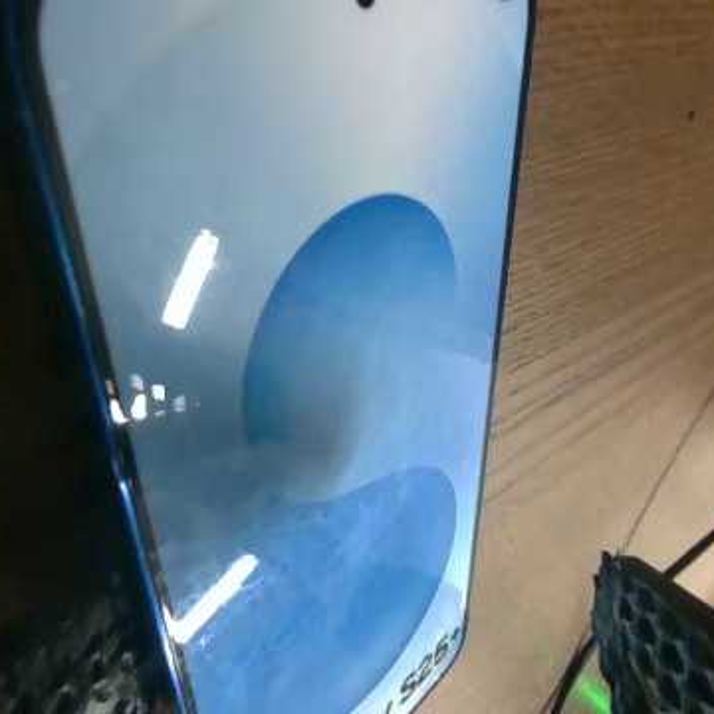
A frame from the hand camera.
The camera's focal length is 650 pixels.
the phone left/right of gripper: Left.
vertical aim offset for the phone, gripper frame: Up by 2.4 inches.
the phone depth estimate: 2.8 inches.
